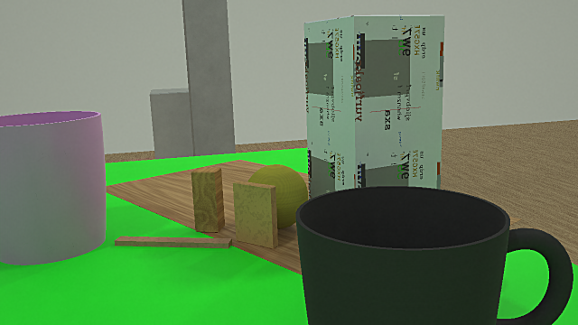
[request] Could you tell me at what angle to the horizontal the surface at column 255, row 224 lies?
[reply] 90°
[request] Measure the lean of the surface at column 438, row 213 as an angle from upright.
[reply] 4°
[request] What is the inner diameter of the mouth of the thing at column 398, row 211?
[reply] 9 cm
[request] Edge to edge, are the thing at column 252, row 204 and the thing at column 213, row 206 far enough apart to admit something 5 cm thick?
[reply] no
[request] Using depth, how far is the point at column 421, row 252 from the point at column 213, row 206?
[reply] 28 cm
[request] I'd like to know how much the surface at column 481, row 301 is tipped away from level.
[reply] 85°
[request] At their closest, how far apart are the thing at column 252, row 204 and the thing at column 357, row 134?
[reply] 4 cm
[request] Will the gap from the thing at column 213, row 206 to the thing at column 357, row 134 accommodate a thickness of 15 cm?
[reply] no
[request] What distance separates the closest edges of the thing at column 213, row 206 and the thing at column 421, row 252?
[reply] 18 cm
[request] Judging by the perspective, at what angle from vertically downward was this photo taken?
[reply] 78°
